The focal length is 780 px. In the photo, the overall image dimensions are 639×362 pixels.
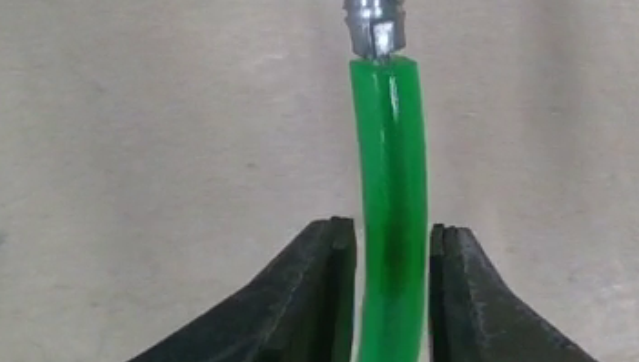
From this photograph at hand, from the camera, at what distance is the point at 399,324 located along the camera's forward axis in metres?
0.145

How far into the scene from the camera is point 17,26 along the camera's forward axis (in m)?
0.243

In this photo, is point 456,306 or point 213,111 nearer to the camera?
point 456,306

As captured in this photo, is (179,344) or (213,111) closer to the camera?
(179,344)

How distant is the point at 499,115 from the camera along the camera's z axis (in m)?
0.208

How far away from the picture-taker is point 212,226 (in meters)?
0.239

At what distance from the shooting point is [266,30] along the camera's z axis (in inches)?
8.72

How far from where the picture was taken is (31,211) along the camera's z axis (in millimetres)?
255

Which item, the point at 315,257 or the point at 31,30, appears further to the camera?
the point at 31,30

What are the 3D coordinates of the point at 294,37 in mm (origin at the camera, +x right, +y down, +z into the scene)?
(-7, -40, 220)

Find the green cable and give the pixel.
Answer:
[386, 130]

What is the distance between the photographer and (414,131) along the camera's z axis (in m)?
0.140

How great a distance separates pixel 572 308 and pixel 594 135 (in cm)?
4.9

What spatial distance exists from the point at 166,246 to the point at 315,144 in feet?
0.186

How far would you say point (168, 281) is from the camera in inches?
9.70

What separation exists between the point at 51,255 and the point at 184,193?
0.161 ft

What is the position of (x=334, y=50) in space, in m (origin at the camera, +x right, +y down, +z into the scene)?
(0.005, -0.037, 0.217)

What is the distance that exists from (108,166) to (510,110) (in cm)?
12.0
